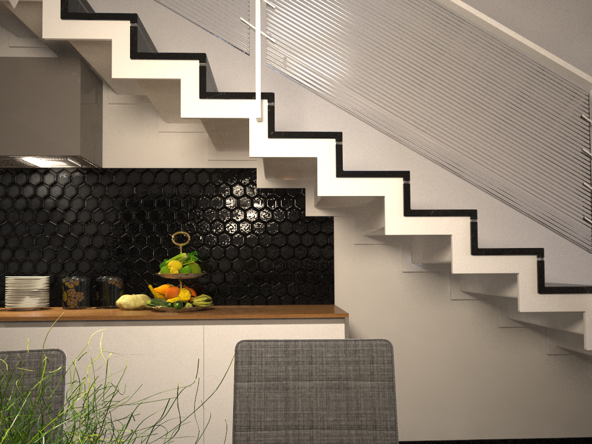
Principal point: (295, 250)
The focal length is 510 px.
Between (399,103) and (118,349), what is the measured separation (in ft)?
5.61

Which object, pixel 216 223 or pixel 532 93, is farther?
pixel 216 223

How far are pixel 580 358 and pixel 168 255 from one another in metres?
2.59

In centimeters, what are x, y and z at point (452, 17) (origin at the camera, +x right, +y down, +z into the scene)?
(68, -101, 221)

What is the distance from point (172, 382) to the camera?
8.01 feet

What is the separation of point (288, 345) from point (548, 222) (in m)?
1.42

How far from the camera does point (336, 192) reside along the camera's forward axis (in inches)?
87.4

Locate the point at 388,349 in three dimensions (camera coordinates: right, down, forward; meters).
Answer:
(0.25, 0.27, 1.38)

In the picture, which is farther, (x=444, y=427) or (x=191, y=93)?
(x=444, y=427)

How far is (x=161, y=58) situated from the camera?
2.20m

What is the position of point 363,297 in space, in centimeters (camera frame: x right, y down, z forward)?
(41, 29, 311)

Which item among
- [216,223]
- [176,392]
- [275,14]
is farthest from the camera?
[216,223]

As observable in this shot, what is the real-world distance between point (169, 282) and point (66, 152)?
914 millimetres

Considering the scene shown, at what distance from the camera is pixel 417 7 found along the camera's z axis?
2206 mm

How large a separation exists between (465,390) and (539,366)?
0.49m

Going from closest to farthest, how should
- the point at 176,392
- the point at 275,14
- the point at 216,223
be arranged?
the point at 275,14 < the point at 176,392 < the point at 216,223

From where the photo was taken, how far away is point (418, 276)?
3125 millimetres

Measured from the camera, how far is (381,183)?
7.31 ft

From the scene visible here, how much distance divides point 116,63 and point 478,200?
218 cm

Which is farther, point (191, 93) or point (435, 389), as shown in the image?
point (435, 389)

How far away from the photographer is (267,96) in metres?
2.21

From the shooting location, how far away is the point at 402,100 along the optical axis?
86.2 inches

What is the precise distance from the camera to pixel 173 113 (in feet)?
9.44
